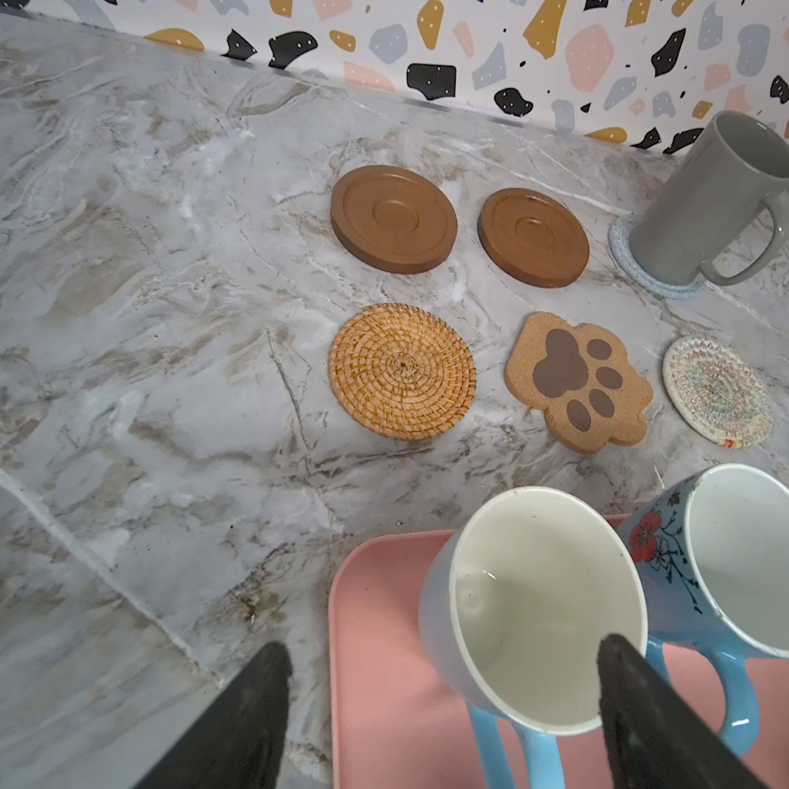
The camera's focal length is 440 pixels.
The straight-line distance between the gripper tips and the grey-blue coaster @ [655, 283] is 16.9 in.
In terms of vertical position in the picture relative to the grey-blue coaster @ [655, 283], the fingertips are further down.
